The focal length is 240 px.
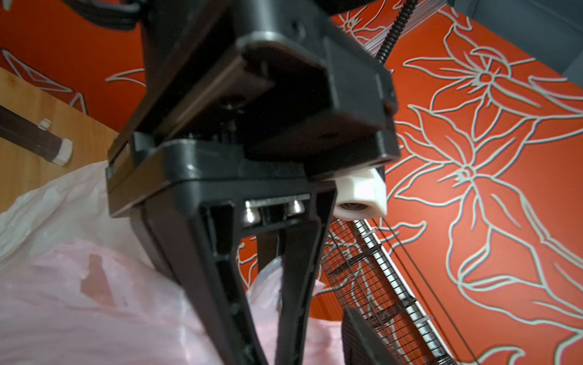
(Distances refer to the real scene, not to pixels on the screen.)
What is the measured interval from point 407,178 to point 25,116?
2.592 ft

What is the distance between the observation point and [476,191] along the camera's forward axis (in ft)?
1.857

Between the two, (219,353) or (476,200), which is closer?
(219,353)

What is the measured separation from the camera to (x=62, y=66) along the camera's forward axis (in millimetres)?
452

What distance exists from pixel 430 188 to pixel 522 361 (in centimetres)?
33.8

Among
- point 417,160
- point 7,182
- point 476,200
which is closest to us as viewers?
point 7,182

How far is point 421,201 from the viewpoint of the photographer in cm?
60.2

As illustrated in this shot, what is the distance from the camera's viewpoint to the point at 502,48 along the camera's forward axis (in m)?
0.648

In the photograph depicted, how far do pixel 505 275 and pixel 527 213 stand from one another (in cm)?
12.9

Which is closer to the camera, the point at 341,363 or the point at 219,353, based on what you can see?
the point at 219,353

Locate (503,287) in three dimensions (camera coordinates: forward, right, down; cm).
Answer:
(49.9, 42.4, 19.7)

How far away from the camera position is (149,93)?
71 millimetres

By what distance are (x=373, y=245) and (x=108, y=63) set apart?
0.707 m

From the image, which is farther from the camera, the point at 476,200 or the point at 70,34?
the point at 476,200

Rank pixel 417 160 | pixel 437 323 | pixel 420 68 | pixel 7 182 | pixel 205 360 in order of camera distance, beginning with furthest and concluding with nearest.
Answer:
pixel 420 68 > pixel 417 160 > pixel 437 323 > pixel 7 182 > pixel 205 360

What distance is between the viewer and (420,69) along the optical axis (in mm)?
710

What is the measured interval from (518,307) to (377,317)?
0.856ft

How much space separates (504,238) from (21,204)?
834 millimetres

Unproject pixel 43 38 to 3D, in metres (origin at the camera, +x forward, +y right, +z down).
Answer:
(0.410, -0.457, -0.246)

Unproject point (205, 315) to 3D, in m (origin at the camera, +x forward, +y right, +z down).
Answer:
(0.081, -0.031, 0.044)

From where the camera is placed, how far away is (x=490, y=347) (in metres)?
0.479

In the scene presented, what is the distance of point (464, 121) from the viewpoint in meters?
0.623

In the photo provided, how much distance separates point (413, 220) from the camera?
59.6cm
